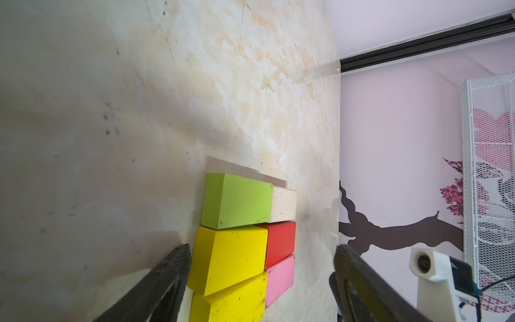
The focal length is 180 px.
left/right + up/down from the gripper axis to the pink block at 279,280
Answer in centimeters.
right: 1.8cm, down: 7.7cm
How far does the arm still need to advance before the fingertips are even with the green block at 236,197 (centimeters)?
2.4cm
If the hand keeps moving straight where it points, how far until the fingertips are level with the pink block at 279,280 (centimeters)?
3.3cm
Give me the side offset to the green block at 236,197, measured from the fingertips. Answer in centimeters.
left: 1.4cm
